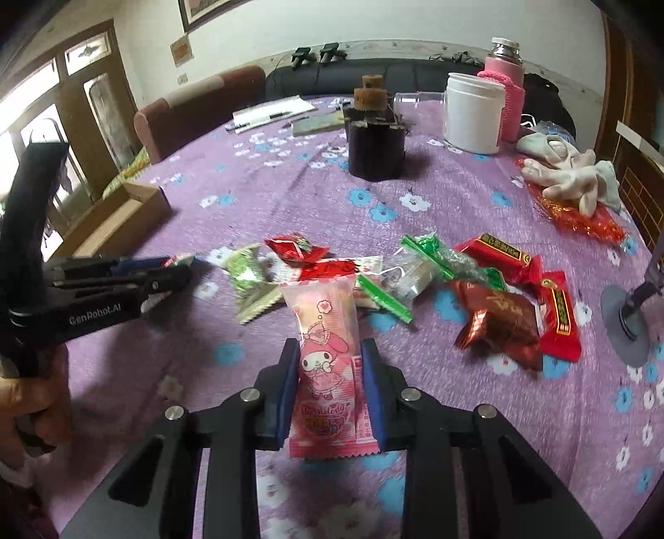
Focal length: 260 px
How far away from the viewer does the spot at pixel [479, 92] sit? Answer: The depth is 0.206 m.
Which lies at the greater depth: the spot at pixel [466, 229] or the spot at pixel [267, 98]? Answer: Farther: the spot at pixel [267, 98]
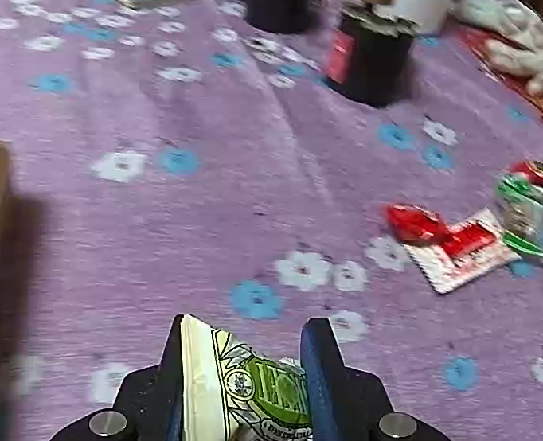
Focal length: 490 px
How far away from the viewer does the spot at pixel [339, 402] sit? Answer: The depth is 0.088 m.
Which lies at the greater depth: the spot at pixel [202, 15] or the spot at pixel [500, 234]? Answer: Farther: the spot at pixel [202, 15]
